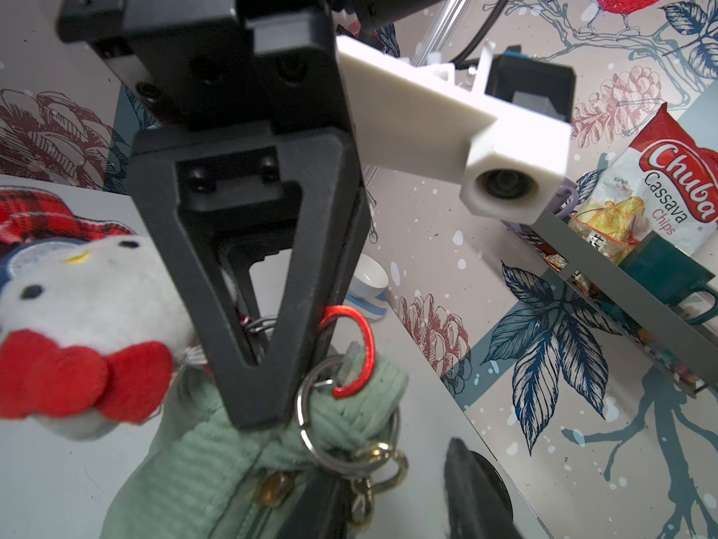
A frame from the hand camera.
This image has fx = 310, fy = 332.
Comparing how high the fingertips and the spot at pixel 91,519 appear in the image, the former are higher.
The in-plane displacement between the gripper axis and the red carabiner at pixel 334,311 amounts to 0.8 inches left and 1.4 inches up.
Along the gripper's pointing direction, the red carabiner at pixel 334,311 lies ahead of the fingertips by 0.8 inches.
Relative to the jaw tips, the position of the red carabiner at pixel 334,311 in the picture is higher.
